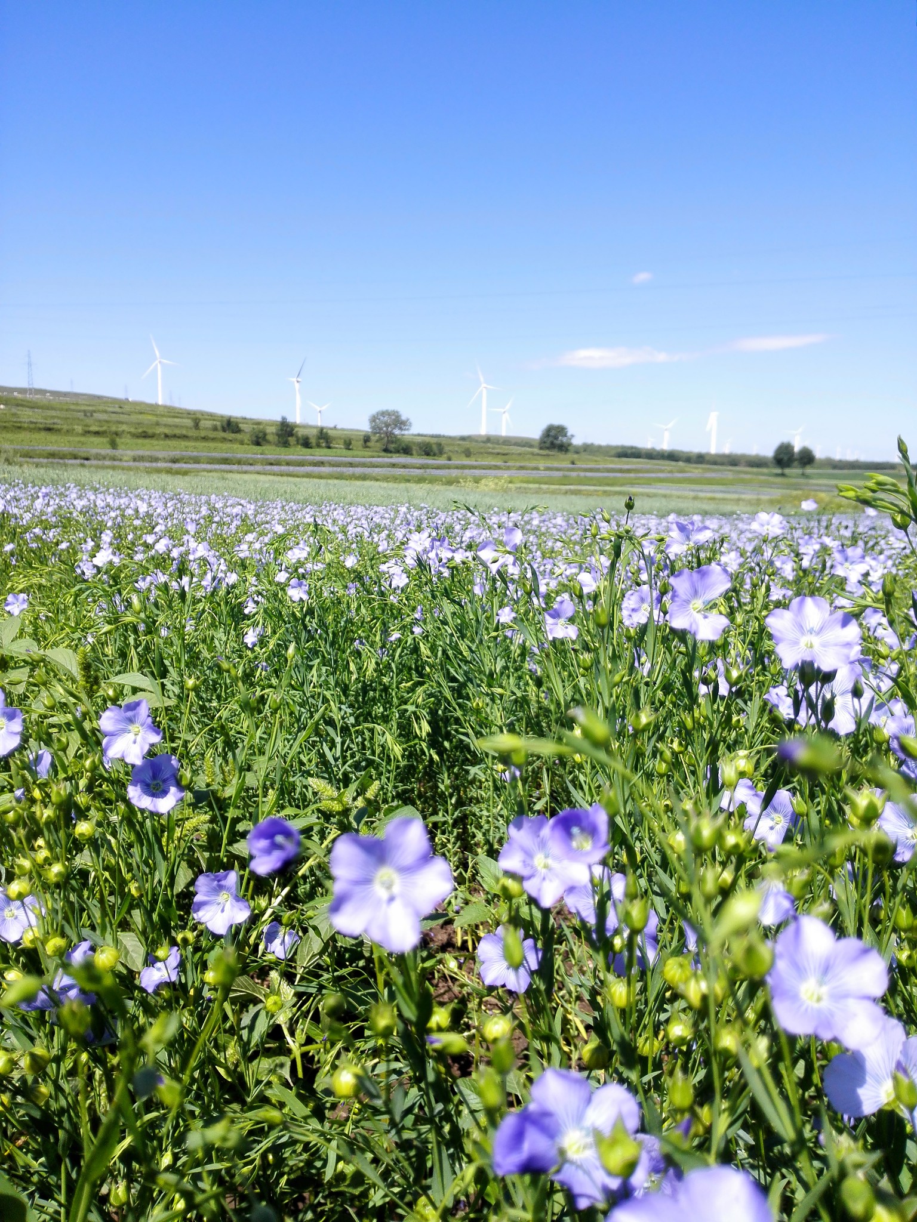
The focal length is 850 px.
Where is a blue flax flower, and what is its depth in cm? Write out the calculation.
Position in the image: (571, 1136)
Opposite edges: (501, 1122), (657, 1154)
Apparent size = sqrt((657 - 501)^2 + (1154 - 1122)^2) = 159 px
Actual size: about 2.9 cm
Depth = focal length * actual size / apparent size = 850 * 2.9 / 159 = 15.5 cm
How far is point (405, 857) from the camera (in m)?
0.164
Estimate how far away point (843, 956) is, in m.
0.161
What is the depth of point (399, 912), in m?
0.163
